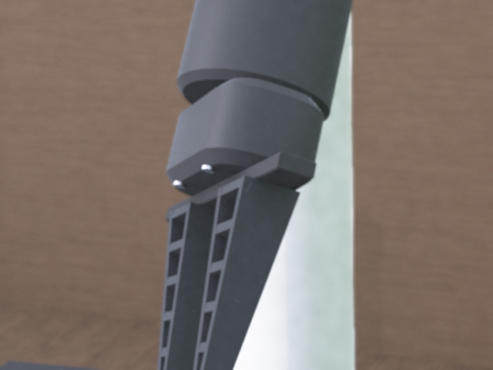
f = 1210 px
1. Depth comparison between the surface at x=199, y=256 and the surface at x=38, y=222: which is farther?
The surface at x=38, y=222.
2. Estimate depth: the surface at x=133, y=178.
450.8cm.
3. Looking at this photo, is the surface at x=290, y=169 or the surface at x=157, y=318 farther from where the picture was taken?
The surface at x=157, y=318.
